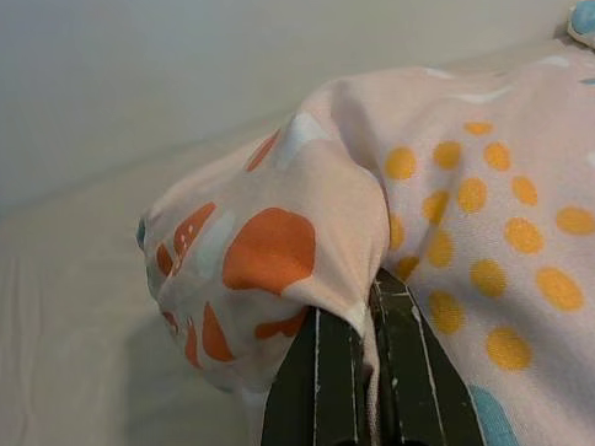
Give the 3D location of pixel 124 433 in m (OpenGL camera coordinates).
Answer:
(-0.185, -0.226, -0.540)

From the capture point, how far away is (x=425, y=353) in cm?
7.6

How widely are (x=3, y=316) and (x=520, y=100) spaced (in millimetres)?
769

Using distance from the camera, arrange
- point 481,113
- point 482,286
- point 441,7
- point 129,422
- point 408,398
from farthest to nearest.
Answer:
point 441,7
point 129,422
point 481,113
point 482,286
point 408,398

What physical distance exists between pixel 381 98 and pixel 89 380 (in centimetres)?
58.1

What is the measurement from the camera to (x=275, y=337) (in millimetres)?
104

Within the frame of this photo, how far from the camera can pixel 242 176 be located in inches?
6.13

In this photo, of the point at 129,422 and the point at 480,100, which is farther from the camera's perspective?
the point at 129,422

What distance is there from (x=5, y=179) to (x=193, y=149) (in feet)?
1.057

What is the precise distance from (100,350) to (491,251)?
0.628 m

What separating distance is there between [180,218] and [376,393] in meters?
0.118

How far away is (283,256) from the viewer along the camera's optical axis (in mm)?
101

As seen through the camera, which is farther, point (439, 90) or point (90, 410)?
point (90, 410)

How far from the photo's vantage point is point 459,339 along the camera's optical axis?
0.304 feet

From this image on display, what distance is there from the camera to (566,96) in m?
0.143

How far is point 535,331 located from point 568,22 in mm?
1120

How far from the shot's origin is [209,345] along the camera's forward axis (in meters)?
0.128

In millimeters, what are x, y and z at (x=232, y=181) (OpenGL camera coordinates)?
(-20, 13, -158)

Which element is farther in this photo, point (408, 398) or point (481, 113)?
point (481, 113)

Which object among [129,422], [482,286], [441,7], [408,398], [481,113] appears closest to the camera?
[408,398]

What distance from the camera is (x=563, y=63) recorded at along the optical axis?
164 mm

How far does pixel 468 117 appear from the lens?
0.448 ft

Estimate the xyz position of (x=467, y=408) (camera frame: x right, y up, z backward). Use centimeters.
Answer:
(2.4, -2.6, -6.8)
